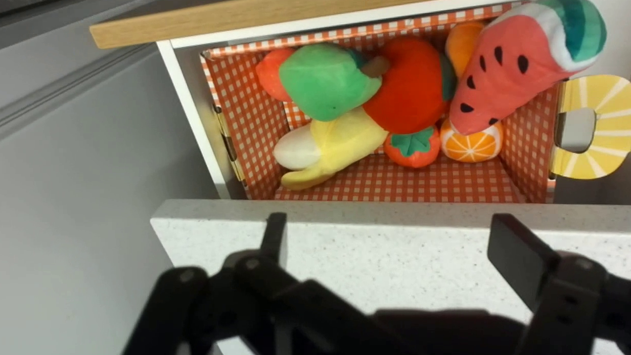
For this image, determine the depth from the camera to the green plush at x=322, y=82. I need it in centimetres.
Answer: That's 29.2 cm.
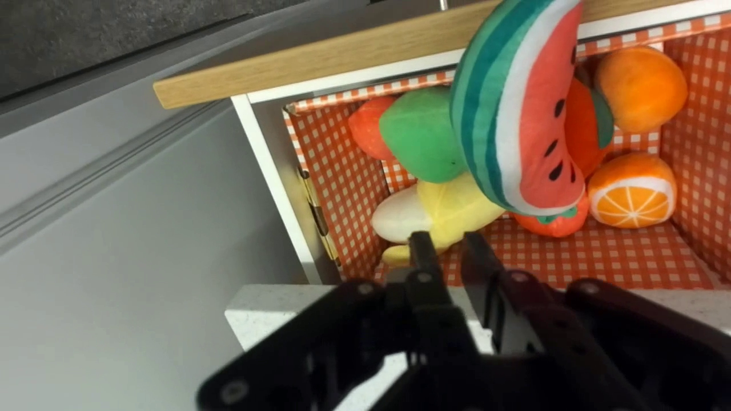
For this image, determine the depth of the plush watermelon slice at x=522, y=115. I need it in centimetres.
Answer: That's 16.8 cm.
